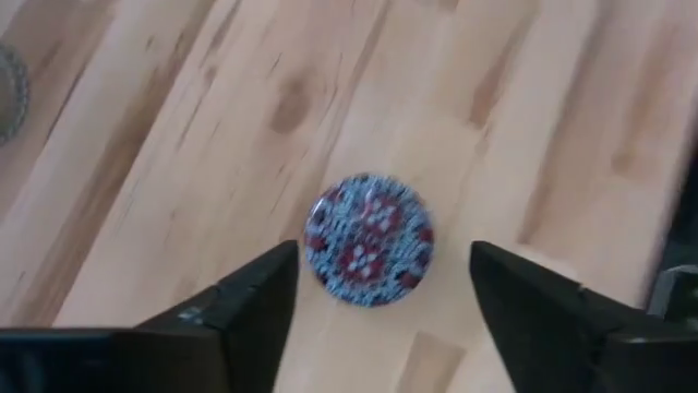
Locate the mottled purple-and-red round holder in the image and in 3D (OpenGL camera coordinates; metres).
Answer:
[369,239], at (0.008, -0.018, -0.161)

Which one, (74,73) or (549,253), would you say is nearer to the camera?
(74,73)

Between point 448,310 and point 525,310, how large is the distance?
13.7cm

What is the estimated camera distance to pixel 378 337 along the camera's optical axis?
197 mm

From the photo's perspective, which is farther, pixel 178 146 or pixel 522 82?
pixel 522 82

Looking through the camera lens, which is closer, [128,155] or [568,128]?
[128,155]

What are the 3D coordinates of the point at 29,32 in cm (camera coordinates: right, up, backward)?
(-16.8, 8.8, -18.3)

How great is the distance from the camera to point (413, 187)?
0.210 meters

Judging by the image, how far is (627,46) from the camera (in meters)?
0.246

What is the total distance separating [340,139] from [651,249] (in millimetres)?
220

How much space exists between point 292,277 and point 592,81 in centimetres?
25.1

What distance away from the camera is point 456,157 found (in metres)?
0.216

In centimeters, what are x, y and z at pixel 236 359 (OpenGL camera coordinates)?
(-2.1, -2.9, -6.4)

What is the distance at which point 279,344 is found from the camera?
8.8 cm

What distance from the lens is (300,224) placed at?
19.6 centimetres

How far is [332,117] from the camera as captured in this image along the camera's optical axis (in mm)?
206

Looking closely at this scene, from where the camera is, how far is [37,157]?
178 millimetres

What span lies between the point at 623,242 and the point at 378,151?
0.570ft
